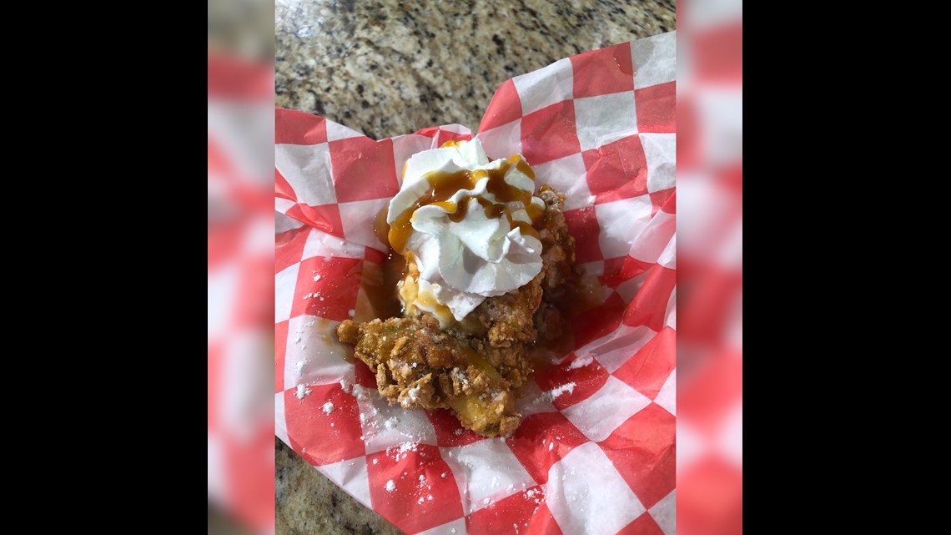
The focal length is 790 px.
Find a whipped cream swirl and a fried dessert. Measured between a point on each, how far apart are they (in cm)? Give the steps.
Whipped cream swirl: at (466, 224), depth ≈ 33.4 cm
Fried dessert: at (469, 285), depth ≈ 33.7 cm
Offset in the image plane ≈ 2.6 cm
Depth offset = 33.7 − 33.4 = 0.3 cm
Straight-line distance = √(offset in the image plane² + depth offset²) = √(2.6² + 0.3²) = 2.6 cm
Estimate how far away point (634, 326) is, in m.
0.34
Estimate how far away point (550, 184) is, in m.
0.38
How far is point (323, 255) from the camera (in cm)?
36.0
